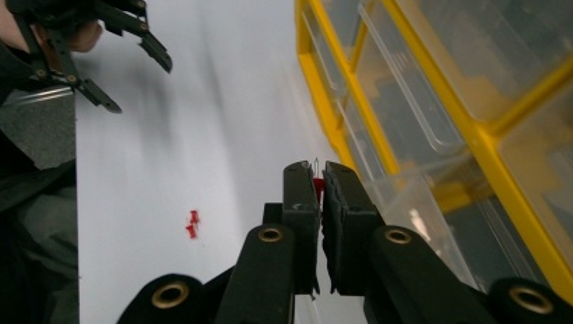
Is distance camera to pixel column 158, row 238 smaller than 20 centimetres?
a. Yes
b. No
b. No
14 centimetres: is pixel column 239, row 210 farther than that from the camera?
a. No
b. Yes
b. Yes
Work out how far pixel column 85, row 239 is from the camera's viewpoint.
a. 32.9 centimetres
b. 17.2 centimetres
a. 32.9 centimetres
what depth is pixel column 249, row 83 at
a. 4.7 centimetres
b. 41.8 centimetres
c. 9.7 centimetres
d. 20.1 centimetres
b. 41.8 centimetres
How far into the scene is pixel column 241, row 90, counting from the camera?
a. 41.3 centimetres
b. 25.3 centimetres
a. 41.3 centimetres
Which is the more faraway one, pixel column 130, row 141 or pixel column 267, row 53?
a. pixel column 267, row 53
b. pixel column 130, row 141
a. pixel column 267, row 53
